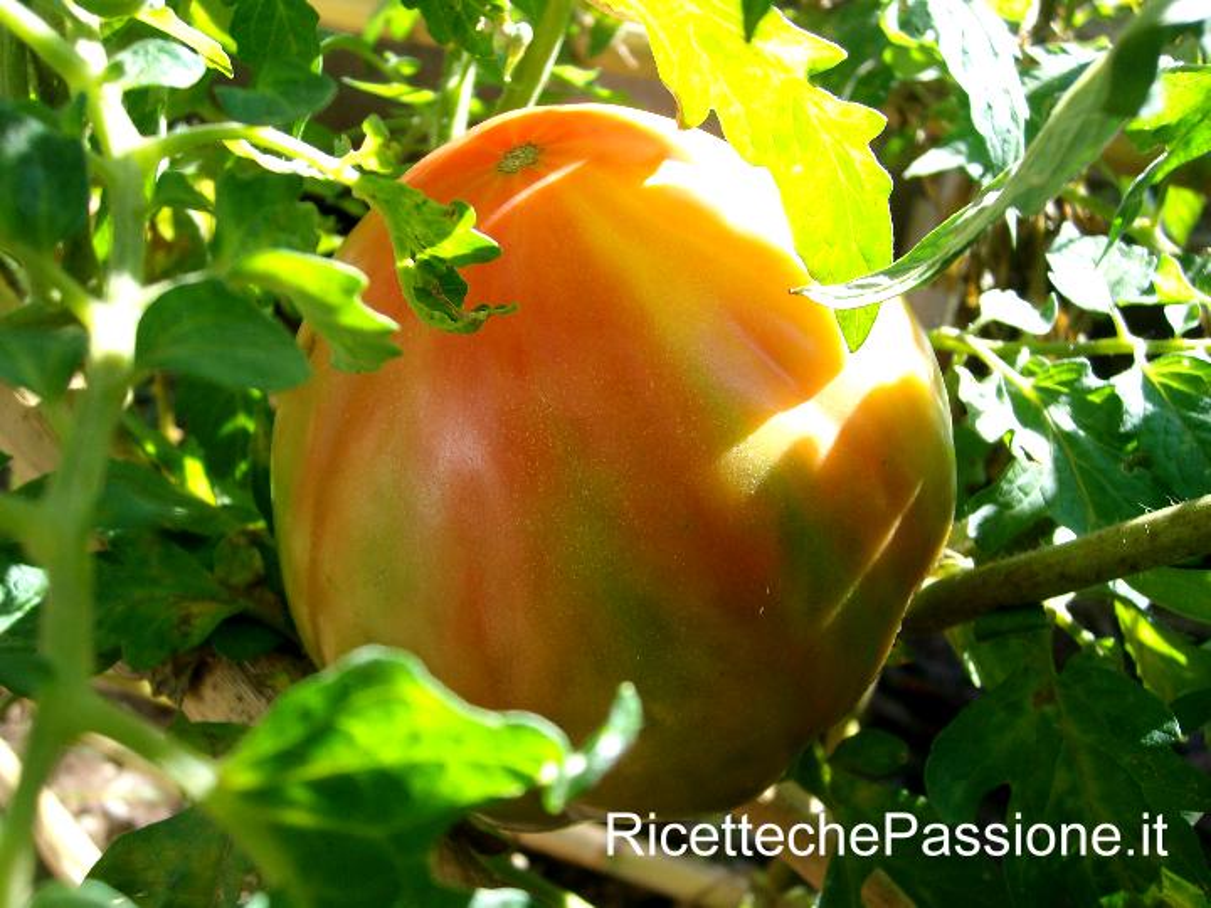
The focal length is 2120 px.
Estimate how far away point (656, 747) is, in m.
0.350
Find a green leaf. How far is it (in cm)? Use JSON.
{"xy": [372, 779], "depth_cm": 23.6}
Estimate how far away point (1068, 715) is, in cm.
40.5
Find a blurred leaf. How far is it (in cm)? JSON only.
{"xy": [1060, 456], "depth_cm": 39.5}
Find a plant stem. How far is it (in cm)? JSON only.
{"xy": [1068, 348], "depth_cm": 43.8}
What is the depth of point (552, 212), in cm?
34.9
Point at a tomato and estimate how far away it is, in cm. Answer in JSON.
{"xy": [623, 464], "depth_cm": 33.3}
